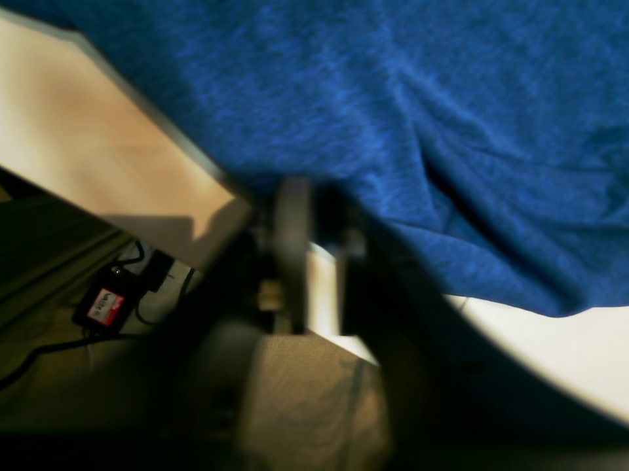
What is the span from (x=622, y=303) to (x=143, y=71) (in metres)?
0.23

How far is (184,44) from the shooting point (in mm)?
118

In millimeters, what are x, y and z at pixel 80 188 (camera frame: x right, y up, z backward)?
(-81, 16, -125)

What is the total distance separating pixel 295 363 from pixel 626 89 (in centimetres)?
97.5

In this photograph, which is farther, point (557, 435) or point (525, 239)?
point (525, 239)

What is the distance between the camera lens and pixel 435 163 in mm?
144

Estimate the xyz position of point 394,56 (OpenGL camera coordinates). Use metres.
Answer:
(0.029, 0.065, -0.130)

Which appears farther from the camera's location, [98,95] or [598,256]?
[598,256]

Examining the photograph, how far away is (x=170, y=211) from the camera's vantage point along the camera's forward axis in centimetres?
13.3

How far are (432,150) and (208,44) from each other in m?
0.09

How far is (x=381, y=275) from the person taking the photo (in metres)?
0.08

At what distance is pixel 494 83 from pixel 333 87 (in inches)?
2.70

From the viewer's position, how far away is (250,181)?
0.13 m

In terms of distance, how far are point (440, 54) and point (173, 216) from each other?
11.8 cm

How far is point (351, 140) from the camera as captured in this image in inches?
5.08

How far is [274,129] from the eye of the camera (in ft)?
0.41

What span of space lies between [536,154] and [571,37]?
0.05m

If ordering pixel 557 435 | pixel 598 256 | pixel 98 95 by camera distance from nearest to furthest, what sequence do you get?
pixel 557 435, pixel 98 95, pixel 598 256

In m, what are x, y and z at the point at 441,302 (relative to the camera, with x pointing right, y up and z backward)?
(0.025, -0.013, -0.070)

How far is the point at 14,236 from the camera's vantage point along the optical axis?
21.7 cm

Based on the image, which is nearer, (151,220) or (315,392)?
(151,220)

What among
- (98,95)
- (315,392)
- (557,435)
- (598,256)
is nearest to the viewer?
(557,435)

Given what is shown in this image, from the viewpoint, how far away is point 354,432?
1109mm
